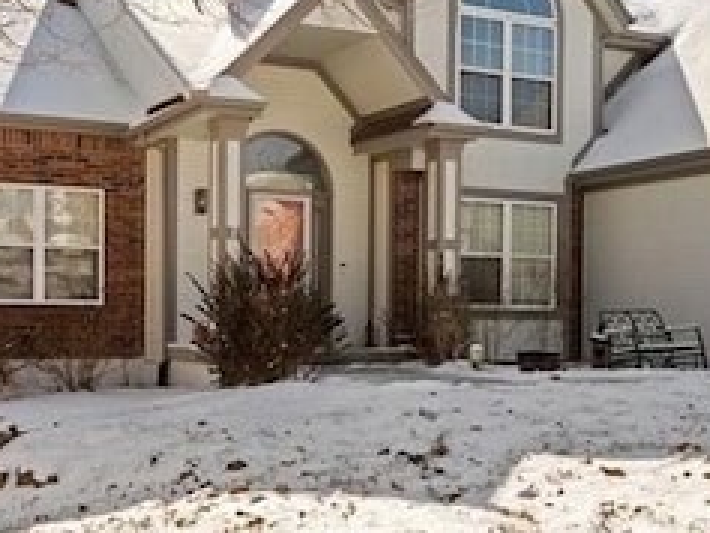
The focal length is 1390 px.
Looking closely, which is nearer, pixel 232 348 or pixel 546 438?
pixel 546 438

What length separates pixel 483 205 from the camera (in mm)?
18831

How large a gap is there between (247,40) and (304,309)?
3010mm

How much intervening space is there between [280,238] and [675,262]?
16.8 feet

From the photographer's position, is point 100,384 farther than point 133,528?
Yes

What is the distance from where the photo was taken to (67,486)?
10.2m

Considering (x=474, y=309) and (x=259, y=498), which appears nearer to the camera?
(x=259, y=498)

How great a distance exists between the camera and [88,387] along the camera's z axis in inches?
629

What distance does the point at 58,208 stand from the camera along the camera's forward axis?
16.2 m

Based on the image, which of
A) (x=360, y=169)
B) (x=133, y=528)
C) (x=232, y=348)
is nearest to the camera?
(x=133, y=528)

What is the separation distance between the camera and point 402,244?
1763 centimetres

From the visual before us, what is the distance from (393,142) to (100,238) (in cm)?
357

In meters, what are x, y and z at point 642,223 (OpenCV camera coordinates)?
(3.86, -0.57, 18.51)

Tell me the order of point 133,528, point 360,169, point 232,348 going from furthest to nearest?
1. point 360,169
2. point 232,348
3. point 133,528

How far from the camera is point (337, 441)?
10016 millimetres

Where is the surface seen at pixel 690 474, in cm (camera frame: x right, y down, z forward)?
(208, 129, 862)

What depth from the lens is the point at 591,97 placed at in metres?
19.5

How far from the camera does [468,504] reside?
8173 millimetres

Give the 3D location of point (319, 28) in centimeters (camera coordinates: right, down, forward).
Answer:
(-42, -273, 1594)

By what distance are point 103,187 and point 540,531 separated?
32.4 ft

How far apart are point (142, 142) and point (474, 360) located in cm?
455

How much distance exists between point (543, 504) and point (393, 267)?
976cm

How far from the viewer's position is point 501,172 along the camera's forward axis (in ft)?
61.8
